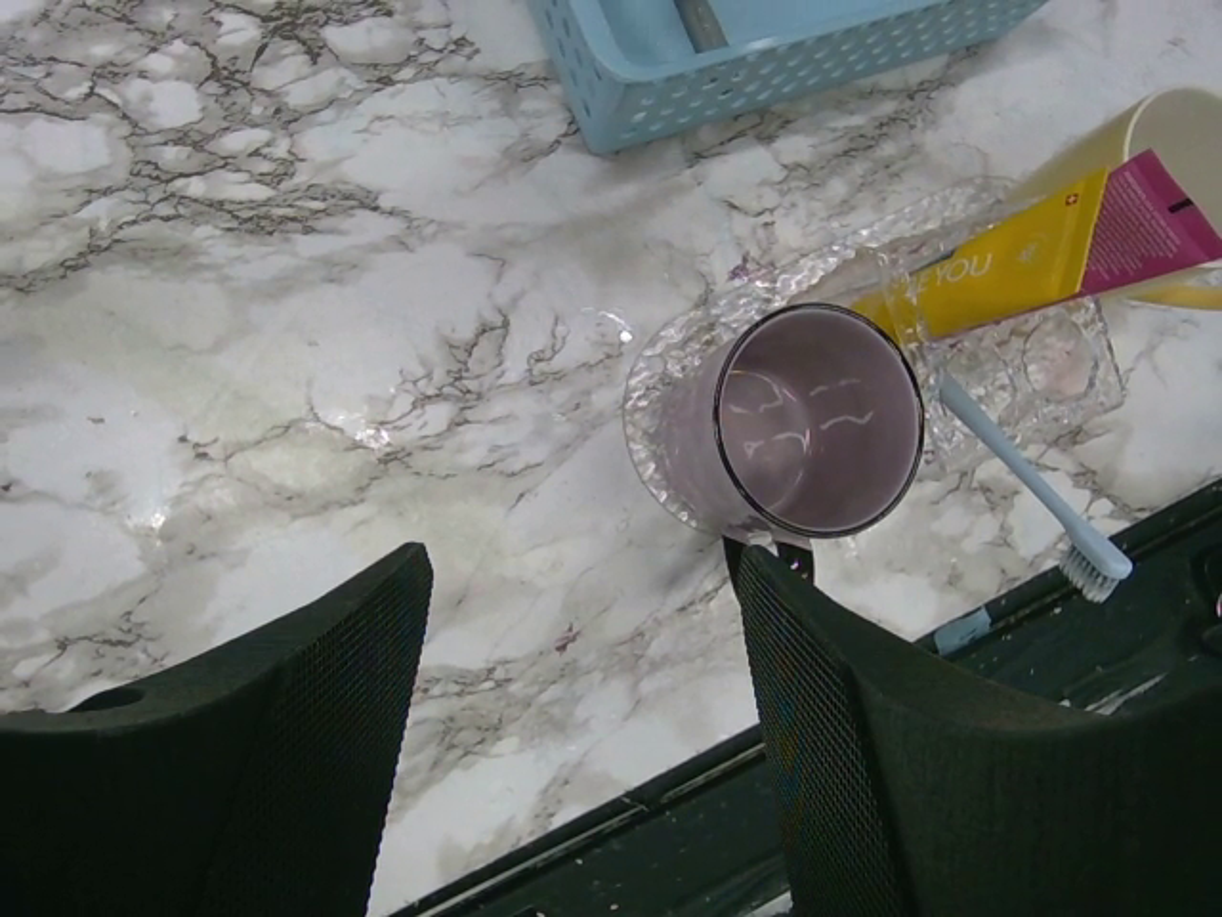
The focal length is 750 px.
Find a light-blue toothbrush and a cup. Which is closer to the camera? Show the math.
Light-blue toothbrush: pixel (1096, 564), depth ≈ 24.0 cm
Cup: pixel (791, 434), depth ≈ 36.3 cm
Comparison: 24.0 < 36.3
Answer: light-blue toothbrush
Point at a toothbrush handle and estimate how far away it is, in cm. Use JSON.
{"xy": [957, 400], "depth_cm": 31.7}
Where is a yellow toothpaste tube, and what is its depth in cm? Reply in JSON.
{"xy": [1024, 266], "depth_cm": 25.6}
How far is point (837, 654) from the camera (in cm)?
8.9
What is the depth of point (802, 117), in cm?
39.3
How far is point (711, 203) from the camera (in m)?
0.376
